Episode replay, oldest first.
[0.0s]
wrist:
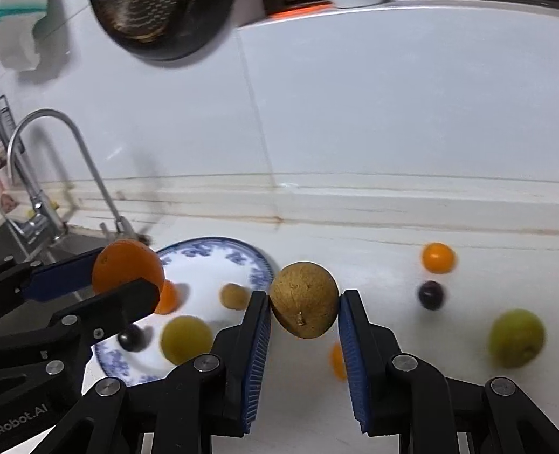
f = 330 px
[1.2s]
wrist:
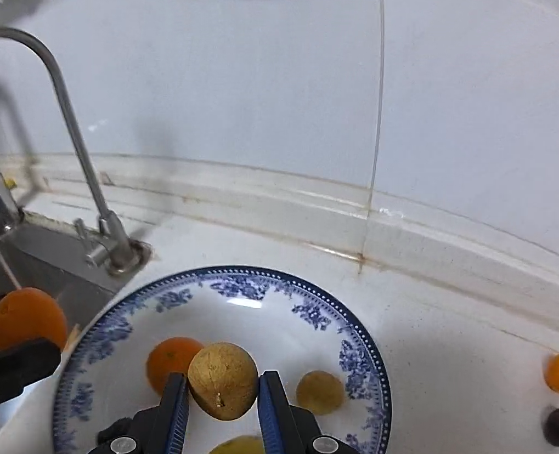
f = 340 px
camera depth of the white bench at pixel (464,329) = 23.5 cm
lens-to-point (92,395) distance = 17.6 cm
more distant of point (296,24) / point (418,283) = point (418,283)
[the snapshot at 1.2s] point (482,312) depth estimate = 24.9 cm
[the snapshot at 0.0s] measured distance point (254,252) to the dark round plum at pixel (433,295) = 20.0 cm
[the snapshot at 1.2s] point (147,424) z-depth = 7.4 cm
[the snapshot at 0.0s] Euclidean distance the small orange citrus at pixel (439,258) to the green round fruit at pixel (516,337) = 11.9 cm
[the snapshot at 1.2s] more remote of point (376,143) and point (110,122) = point (110,122)
